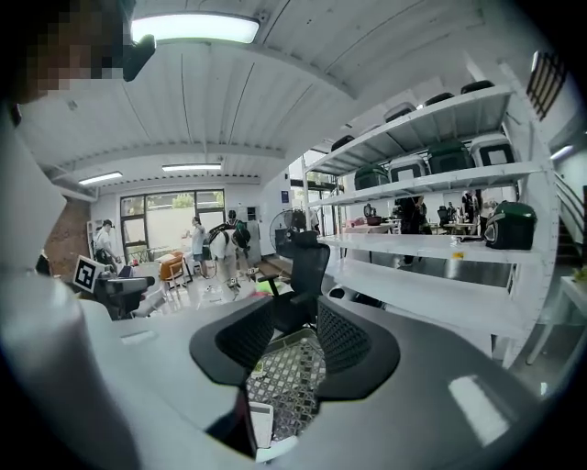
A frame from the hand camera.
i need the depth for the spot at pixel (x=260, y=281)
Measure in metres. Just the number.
1.34
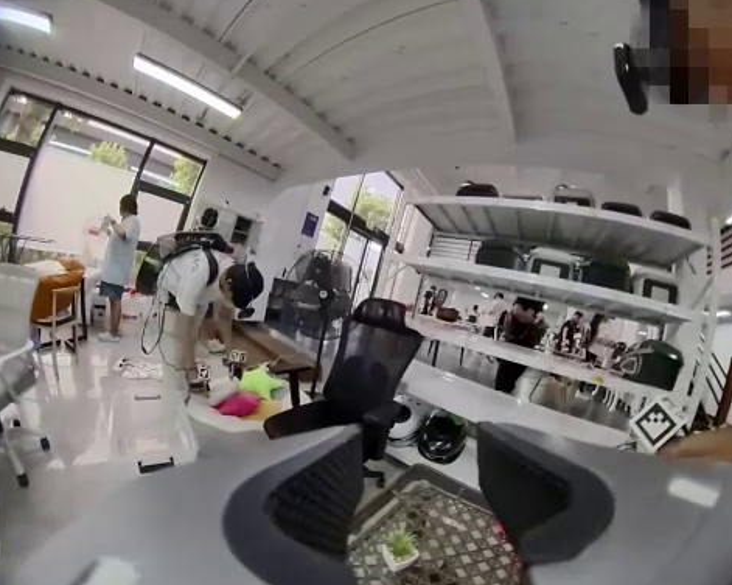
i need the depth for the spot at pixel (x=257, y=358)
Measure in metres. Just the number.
2.68
